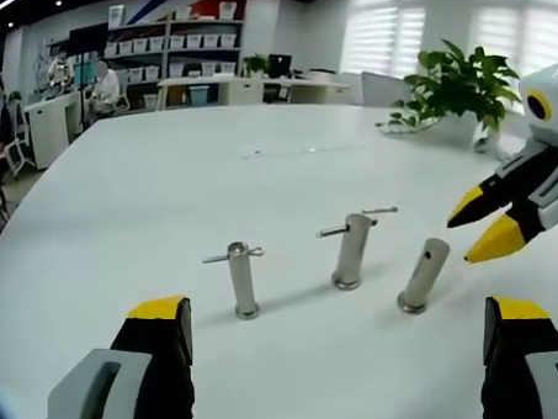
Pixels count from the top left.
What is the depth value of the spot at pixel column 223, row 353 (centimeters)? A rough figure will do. 16 centimeters
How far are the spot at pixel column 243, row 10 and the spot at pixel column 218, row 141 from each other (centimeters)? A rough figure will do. 531 centimeters
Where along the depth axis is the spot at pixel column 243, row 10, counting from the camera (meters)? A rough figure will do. 4.17 meters
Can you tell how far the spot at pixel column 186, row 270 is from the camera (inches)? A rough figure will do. 9 inches
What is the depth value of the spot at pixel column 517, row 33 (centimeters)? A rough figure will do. 117 centimeters
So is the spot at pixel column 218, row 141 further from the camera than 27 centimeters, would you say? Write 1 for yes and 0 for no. 1
